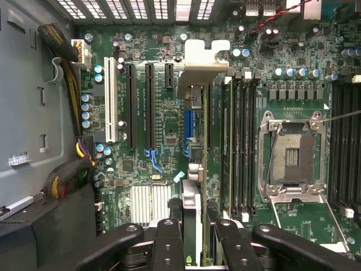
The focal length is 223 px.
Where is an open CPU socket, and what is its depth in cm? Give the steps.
Location: (290, 153)
Endpoints: (259, 156), (325, 156)
Size in the image = 325 - 259 = 66 px
True size ≈ 7.6 cm
Distance = focal length × true size / size in the image = 223 × 7.6 / 66 = 25.7 cm
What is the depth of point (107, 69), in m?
0.223
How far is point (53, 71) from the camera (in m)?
0.196
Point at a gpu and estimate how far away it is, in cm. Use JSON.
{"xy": [194, 197], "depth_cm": 13.9}
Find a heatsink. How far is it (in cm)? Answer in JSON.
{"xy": [149, 204], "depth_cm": 24.3}
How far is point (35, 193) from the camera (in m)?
0.168
